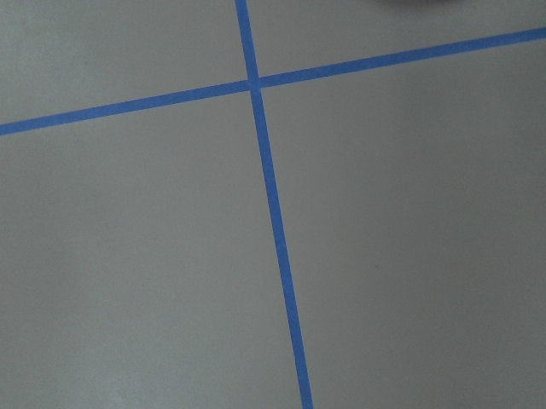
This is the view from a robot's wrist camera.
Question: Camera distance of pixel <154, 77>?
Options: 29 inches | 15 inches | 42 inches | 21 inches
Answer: 15 inches

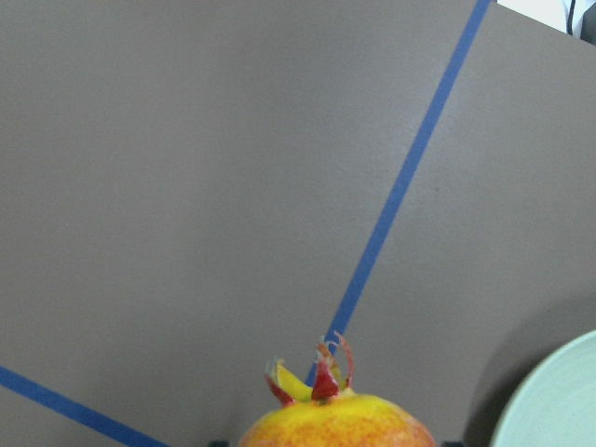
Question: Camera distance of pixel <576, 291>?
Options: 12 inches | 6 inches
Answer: 12 inches

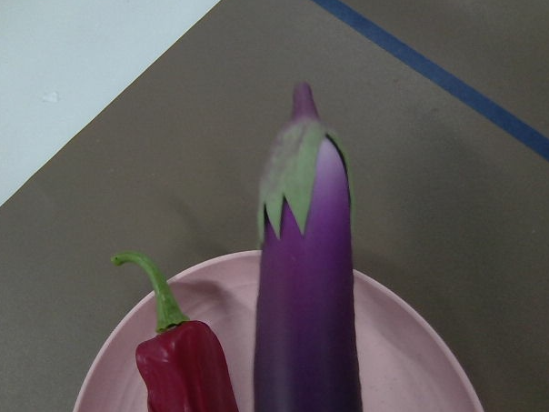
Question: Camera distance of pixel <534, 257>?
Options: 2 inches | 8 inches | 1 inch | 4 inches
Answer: 8 inches

